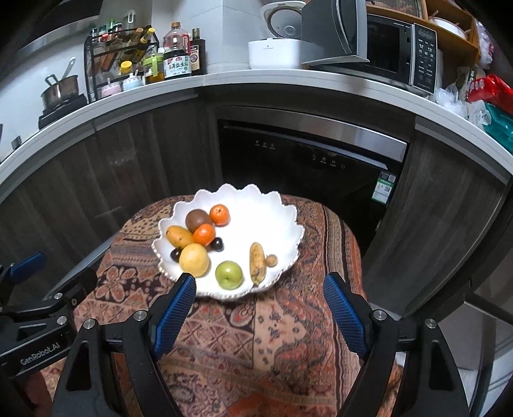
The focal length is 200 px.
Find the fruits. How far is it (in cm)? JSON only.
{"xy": [194, 259], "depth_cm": 32.5}
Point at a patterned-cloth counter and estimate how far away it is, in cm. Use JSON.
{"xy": [272, 337], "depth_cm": 26.9}
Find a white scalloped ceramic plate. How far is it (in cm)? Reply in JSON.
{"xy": [256, 208], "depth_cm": 45.0}
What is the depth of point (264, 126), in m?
0.54
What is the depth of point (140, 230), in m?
0.45
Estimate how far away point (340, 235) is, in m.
0.43
